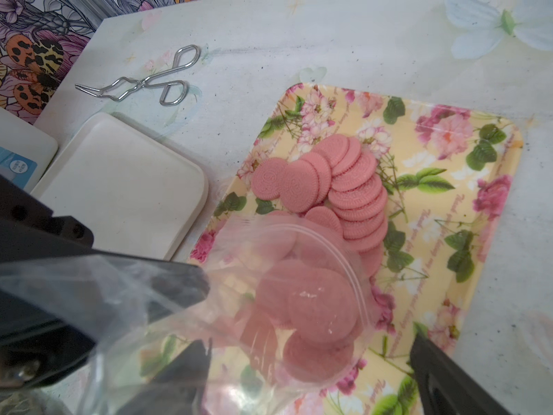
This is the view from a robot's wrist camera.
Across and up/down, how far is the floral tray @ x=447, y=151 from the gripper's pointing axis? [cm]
11.0 cm right, 4.7 cm up
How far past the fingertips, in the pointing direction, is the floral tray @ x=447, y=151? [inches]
5.2 in
